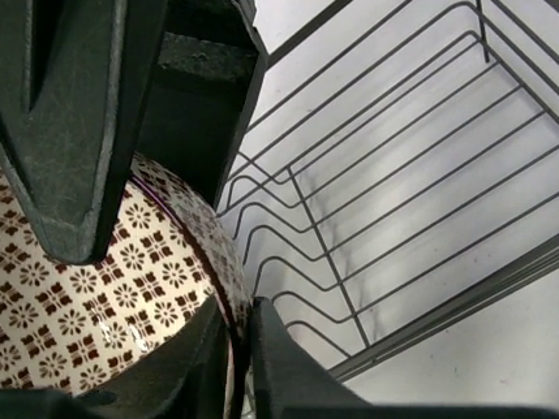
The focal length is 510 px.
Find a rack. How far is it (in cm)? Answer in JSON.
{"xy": [426, 168], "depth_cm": 41.6}
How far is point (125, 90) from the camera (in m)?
0.104
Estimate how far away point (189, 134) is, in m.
0.186
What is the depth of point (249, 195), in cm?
52.4
